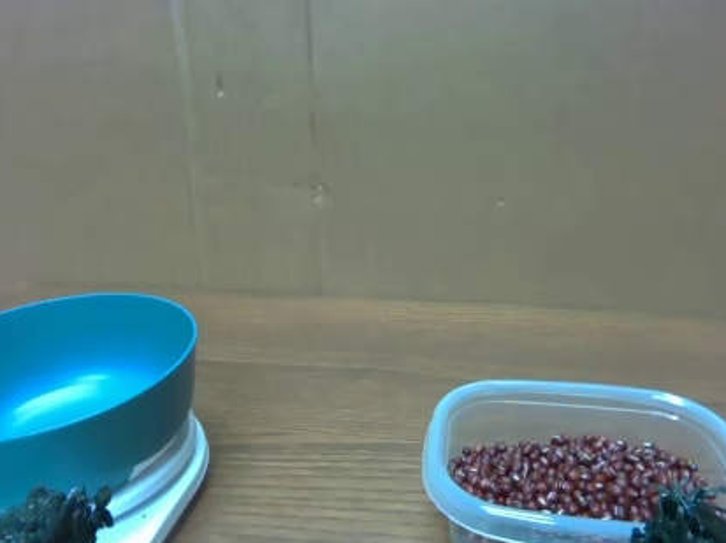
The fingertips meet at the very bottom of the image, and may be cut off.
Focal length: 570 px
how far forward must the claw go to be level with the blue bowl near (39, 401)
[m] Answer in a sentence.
The along-axis distance from the fingertips to the blue bowl works out to 0.251 meters.
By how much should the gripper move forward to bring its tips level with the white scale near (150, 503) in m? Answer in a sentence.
The forward offset of the white scale from the gripper's fingertips along the tool axis is 0.177 meters.
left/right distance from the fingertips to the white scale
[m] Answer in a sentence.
The left/right gap between the gripper fingers and the white scale measures 0.128 meters left.
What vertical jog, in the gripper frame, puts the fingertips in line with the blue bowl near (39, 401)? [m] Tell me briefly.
The gripper should go 0.143 meters down.
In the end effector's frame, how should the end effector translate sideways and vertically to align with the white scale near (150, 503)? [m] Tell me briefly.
Move 0.128 meters left and 0.162 meters down.
